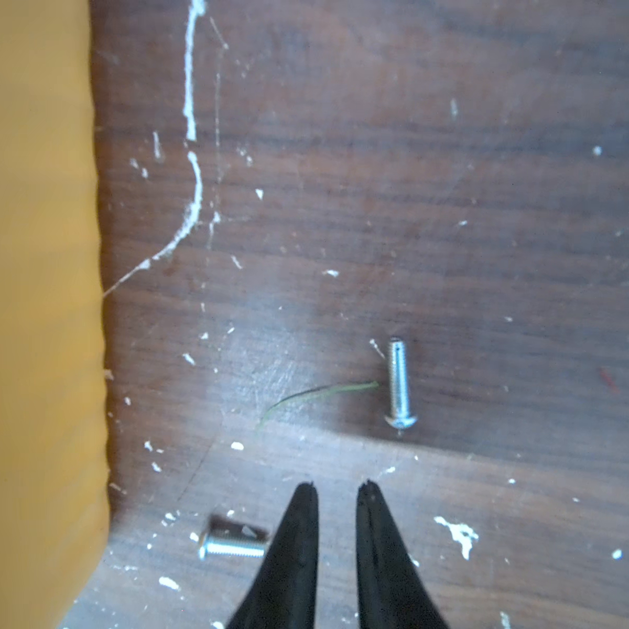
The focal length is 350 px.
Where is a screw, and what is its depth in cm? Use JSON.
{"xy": [402, 420], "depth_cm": 10.9}
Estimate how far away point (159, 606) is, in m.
0.147
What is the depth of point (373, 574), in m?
0.068
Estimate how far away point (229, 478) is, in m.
0.124
